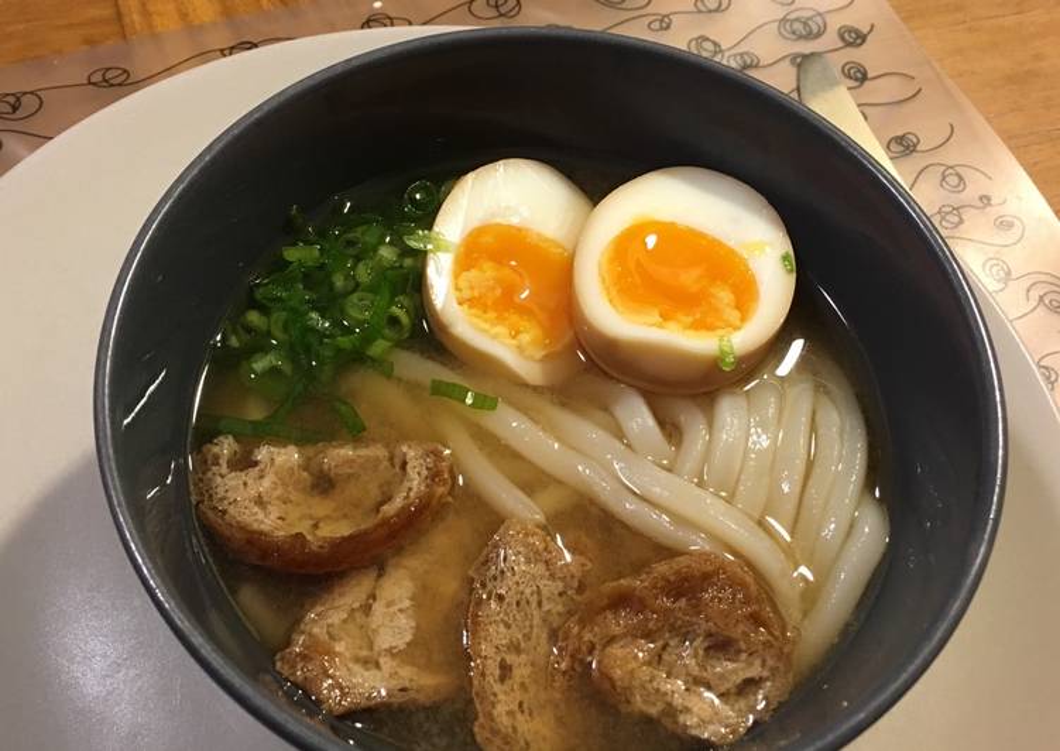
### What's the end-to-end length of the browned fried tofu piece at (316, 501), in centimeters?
4.7

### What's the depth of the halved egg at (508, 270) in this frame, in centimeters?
31.7

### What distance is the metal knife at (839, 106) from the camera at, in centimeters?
36.9

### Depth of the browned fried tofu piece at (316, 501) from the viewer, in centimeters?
29.1

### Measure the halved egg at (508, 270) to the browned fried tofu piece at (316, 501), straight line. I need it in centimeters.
6.4

